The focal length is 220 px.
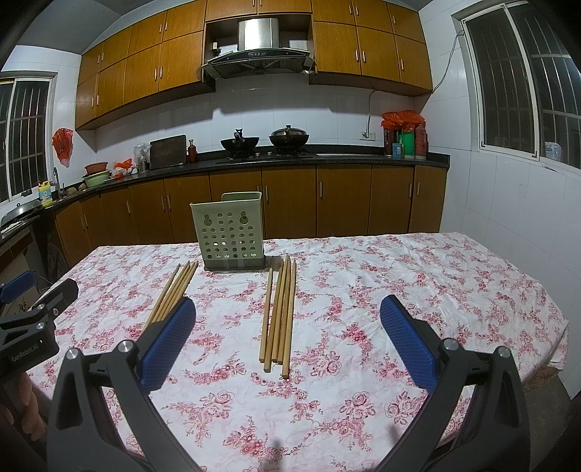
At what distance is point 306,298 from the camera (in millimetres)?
354

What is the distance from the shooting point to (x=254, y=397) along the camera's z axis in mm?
193

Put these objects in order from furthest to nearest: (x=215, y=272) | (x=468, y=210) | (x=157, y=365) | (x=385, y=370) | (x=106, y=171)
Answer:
(x=106, y=171)
(x=468, y=210)
(x=215, y=272)
(x=385, y=370)
(x=157, y=365)

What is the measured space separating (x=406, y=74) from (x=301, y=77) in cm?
98.2

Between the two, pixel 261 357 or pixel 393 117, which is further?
pixel 393 117

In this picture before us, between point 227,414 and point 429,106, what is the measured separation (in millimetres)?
2455

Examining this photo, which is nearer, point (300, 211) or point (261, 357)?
point (261, 357)

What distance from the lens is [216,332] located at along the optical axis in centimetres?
28.4

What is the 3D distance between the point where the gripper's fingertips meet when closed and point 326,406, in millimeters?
154

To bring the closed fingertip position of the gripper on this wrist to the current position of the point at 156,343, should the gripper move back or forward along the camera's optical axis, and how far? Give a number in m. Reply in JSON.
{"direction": "back", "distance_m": 0.059}

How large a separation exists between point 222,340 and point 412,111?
2.431m

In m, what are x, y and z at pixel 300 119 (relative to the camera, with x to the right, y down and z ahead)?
(0.107, -1.092, 1.880)

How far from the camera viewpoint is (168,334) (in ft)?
0.262

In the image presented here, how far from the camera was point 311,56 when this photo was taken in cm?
139.4

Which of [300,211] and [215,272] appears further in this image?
[300,211]

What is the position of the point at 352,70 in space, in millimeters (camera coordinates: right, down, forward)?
(520, -1351, 1395)

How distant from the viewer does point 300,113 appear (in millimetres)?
1858

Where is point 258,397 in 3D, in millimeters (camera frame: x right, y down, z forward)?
(-33, 173, 194)

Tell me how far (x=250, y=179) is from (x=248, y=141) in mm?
344

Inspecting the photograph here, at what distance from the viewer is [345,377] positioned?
212mm

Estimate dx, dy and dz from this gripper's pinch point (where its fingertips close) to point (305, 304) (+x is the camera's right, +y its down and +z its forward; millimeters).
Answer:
(26, 71, 213)

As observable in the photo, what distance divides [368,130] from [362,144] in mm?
167

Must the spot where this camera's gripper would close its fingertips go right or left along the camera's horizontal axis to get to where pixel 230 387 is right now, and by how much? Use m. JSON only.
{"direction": "left", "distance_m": 0.067}

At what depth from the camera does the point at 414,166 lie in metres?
1.515

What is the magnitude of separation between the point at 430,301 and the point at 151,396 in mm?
432

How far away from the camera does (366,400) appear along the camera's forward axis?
180mm

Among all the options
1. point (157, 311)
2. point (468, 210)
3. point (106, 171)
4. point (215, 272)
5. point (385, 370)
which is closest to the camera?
point (385, 370)
